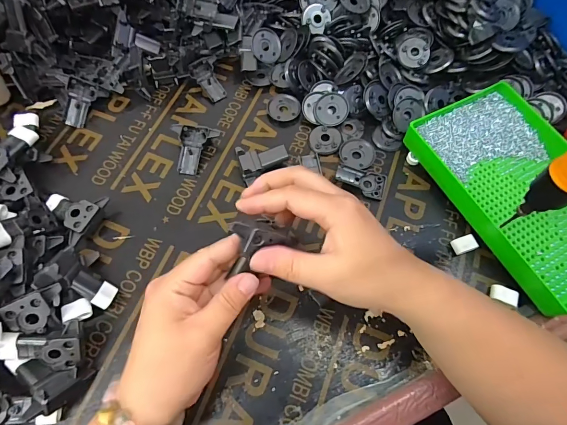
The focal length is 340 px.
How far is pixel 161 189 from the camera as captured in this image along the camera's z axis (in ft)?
1.32

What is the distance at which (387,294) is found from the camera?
252mm

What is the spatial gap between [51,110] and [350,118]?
0.38m

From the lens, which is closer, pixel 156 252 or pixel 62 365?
pixel 62 365

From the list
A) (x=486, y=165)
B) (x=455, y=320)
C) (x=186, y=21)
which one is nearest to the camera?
(x=455, y=320)

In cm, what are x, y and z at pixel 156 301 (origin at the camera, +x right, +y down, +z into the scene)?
(-8.9, 6.2, 24.0)

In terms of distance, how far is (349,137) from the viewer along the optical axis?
17.05 inches

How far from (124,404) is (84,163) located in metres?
0.29

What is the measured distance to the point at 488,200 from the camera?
39.2 centimetres

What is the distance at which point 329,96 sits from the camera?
0.44 meters

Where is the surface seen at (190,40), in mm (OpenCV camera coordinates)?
(-127, -235, 471)

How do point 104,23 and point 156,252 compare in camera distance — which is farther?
point 104,23

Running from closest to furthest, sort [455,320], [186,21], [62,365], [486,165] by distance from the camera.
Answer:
1. [455,320]
2. [62,365]
3. [486,165]
4. [186,21]

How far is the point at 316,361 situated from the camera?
1.085ft

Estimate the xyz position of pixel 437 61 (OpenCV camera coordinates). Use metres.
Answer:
(0.200, -0.196, 0.448)

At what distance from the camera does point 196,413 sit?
31.1 cm

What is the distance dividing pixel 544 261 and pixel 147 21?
57.3cm

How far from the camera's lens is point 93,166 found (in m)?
0.41

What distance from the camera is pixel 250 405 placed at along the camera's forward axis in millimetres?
315

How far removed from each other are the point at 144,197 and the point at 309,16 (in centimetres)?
32.1

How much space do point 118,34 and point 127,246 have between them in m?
0.28

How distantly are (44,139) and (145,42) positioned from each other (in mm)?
183

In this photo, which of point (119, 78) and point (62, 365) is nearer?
point (62, 365)
